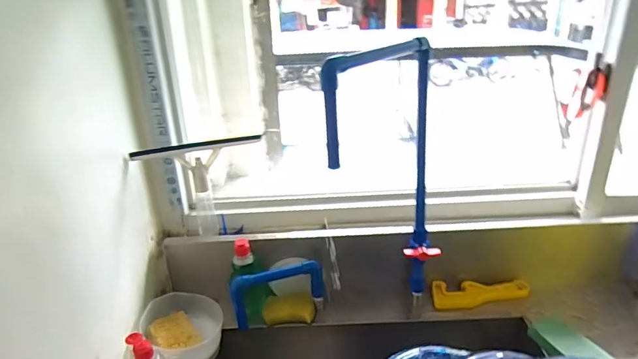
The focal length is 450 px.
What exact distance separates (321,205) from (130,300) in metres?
0.43

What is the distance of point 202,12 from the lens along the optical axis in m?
1.05

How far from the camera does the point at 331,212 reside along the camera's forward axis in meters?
1.00

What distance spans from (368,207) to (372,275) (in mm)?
151

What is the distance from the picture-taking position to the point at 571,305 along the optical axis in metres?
0.88

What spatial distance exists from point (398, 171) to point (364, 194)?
0.17 metres

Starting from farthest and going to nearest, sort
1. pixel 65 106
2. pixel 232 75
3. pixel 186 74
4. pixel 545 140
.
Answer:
pixel 545 140 → pixel 232 75 → pixel 186 74 → pixel 65 106

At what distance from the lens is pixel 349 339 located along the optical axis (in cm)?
146.5

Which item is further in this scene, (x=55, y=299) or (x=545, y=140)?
(x=545, y=140)

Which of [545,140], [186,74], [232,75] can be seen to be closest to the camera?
[186,74]

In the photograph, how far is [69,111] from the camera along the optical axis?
0.61 metres

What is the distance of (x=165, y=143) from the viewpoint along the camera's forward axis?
89.2 cm

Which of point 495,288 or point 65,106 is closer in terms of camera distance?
point 65,106

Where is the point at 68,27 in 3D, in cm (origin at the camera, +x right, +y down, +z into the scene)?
(-35.9, -21.8, 64.2)

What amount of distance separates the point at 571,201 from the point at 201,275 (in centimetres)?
78.5

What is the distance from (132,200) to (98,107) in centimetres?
19.0

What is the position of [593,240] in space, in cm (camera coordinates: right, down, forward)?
(56.8, 12.6, 92.5)

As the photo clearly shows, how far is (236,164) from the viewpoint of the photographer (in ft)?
4.13

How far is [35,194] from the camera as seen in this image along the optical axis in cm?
52.2

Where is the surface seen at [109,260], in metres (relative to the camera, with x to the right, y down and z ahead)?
(-0.330, 0.128, 0.705)

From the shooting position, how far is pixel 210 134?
1.17 metres

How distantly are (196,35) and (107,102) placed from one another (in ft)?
1.22
